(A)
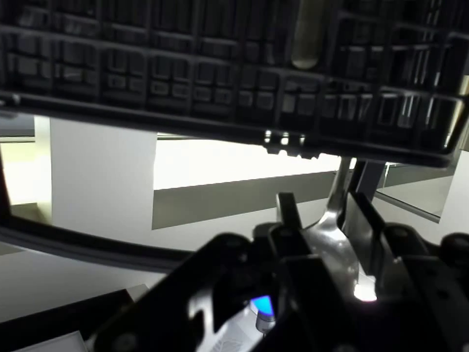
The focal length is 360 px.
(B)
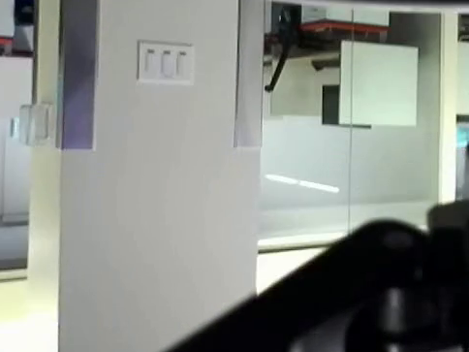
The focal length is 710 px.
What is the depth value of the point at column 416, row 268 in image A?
10 centimetres, roughly.

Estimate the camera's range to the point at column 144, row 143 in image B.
Approximately 214 centimetres.

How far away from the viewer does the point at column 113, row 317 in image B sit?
That's 219 centimetres.

